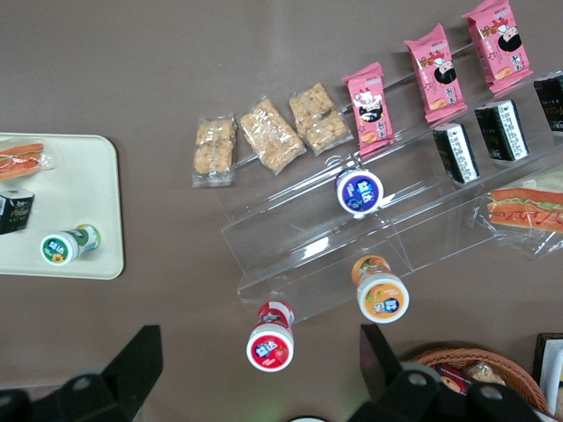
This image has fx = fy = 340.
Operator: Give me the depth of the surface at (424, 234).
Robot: 59.1 centimeters
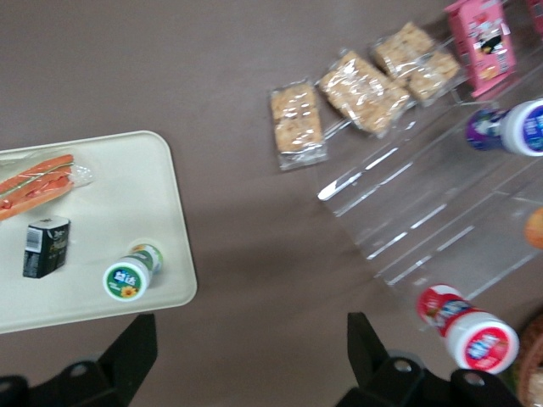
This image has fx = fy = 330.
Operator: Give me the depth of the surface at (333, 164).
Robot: 48.0 centimeters
